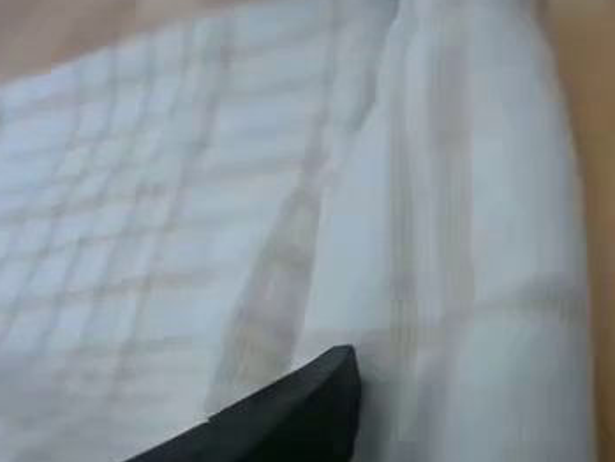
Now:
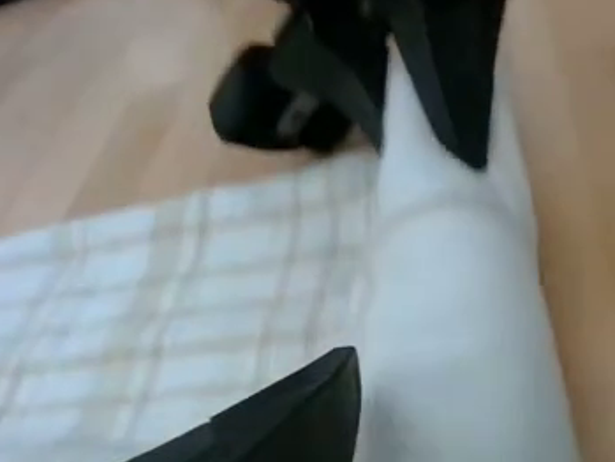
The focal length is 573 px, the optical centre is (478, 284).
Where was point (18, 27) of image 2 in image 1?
out of view
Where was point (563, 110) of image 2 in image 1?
out of view
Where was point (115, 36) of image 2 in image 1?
out of view
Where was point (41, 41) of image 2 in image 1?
out of view
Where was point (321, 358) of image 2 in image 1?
on the gripper
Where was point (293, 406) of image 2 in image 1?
on the gripper
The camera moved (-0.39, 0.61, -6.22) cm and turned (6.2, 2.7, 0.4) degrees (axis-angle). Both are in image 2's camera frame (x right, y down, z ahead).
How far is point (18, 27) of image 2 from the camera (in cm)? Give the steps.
Match in image 1: out of view, so can't triangulate
Depth ≈ 54.7 cm
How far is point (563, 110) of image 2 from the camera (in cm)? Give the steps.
Match in image 1: out of view, so can't triangulate
Depth ≈ 26.2 cm
